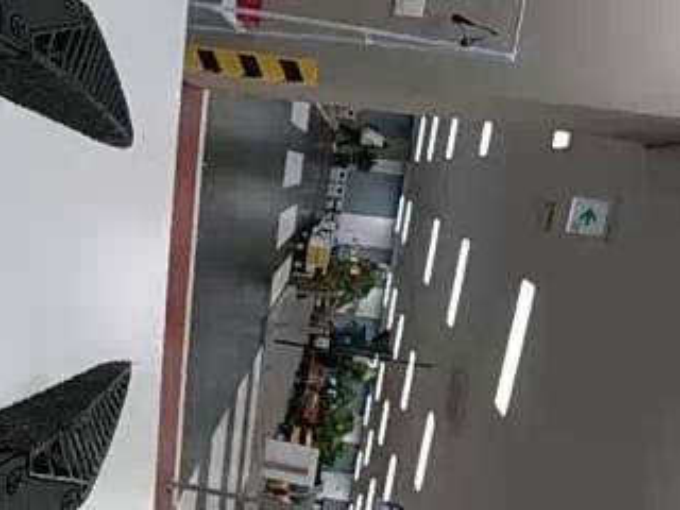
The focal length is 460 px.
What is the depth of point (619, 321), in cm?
277.9
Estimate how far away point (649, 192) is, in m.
2.633
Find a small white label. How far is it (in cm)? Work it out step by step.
Pixel: (589, 209)
Opposite edges: (570, 213), (608, 220)
Size in the image = √((608 − 570)² + (220 − 213)²) = 39 px
Actual size ≈ 23.6 cm
Depth = focal length × actual size ÷ size in the image = 460 × 23.6 ÷ 39 = 278.4 cm
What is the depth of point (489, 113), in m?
2.381
